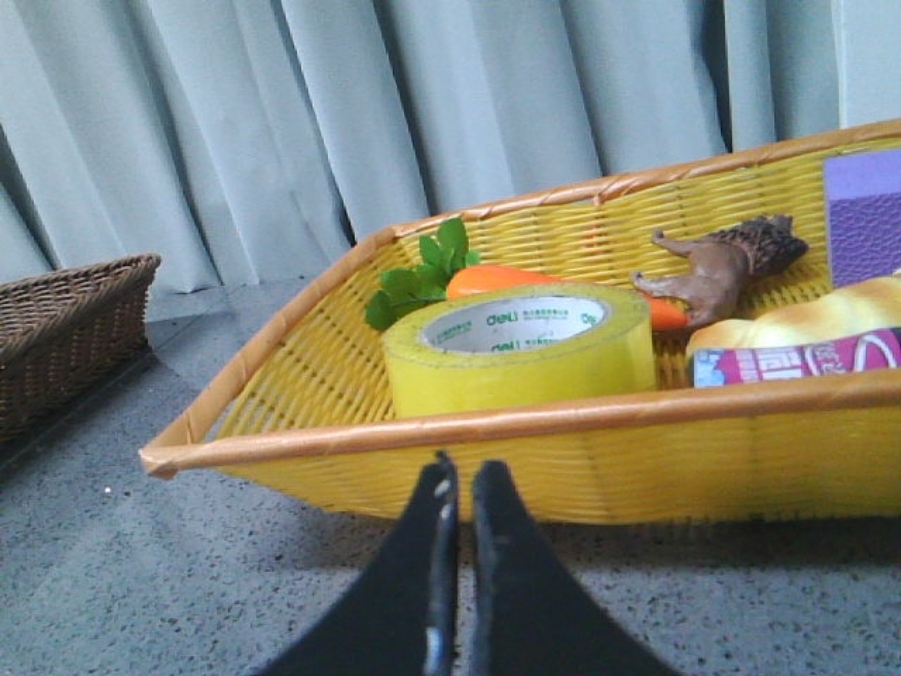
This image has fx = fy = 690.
How much farther forward along the tool axis is the yellow basket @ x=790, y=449 than the fingertips?

6.6cm.

How far is the yellow tape roll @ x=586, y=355 from where the fingertips are?

13.4cm.

In which direction and by how much should the end effector translate sideways to align with the yellow basket?

9.2cm to the right.

